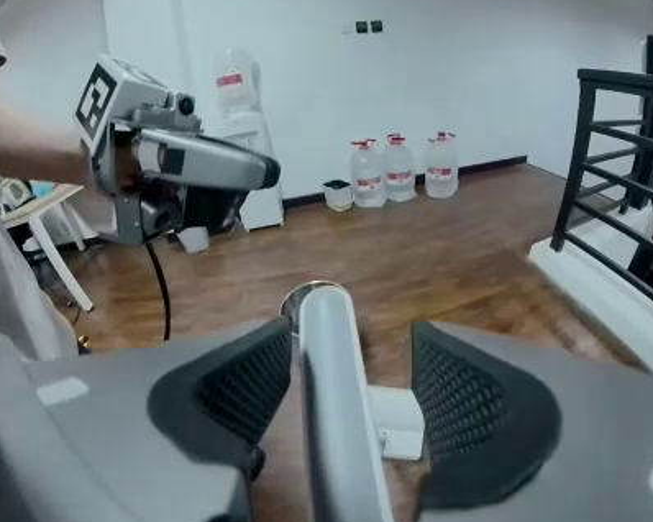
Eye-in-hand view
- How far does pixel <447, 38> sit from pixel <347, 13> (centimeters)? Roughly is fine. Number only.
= 86
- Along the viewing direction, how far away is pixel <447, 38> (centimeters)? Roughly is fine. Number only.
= 133
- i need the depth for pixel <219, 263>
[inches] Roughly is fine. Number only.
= 64
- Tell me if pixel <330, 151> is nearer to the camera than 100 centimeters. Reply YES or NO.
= NO.
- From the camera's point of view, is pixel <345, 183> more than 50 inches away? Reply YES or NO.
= YES.
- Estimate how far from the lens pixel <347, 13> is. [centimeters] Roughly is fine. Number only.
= 121
